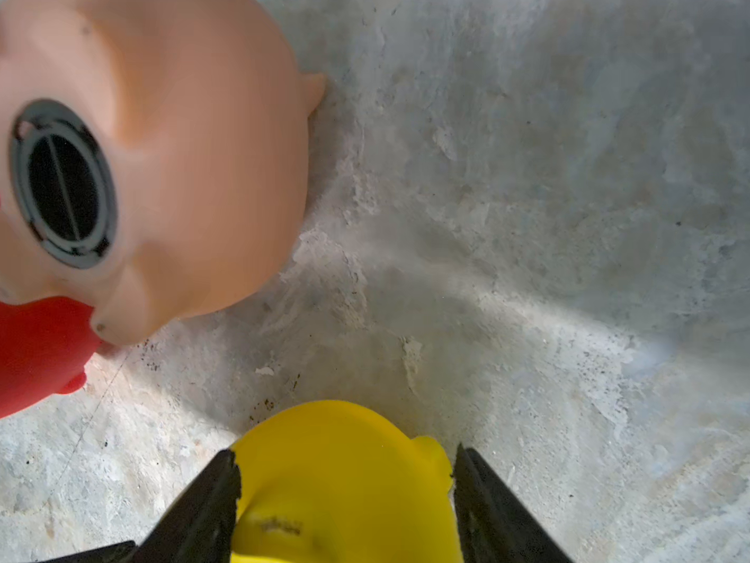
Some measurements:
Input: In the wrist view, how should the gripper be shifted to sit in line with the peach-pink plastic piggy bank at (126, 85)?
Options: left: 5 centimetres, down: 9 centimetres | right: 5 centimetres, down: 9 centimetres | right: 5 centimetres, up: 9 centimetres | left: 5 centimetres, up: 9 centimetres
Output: left: 5 centimetres, up: 9 centimetres
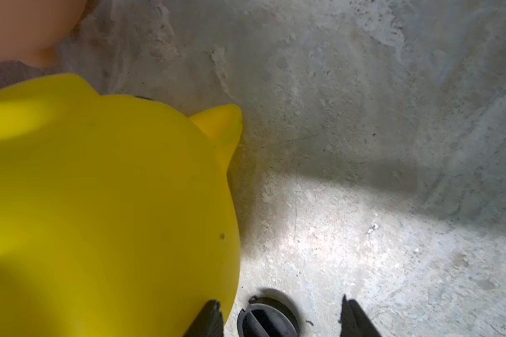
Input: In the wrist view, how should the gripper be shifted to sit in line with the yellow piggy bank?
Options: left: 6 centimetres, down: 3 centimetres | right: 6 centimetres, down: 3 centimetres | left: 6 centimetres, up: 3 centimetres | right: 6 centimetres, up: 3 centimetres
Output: left: 6 centimetres, up: 3 centimetres
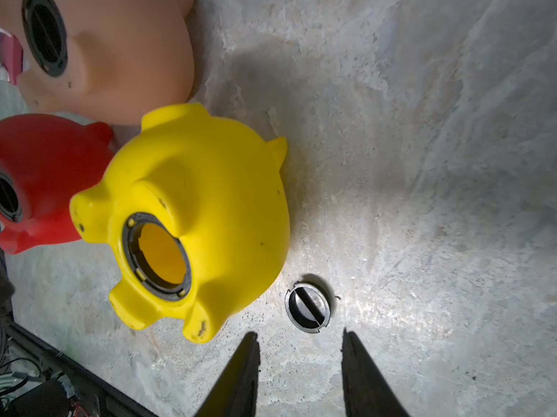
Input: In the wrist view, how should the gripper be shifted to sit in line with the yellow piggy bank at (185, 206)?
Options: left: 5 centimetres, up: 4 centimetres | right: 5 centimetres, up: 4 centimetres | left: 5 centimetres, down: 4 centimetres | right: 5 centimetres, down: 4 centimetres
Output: left: 5 centimetres, up: 4 centimetres
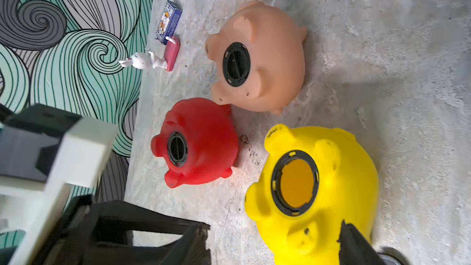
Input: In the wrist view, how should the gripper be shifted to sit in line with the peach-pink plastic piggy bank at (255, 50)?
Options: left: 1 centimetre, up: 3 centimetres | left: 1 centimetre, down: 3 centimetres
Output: left: 1 centimetre, up: 3 centimetres
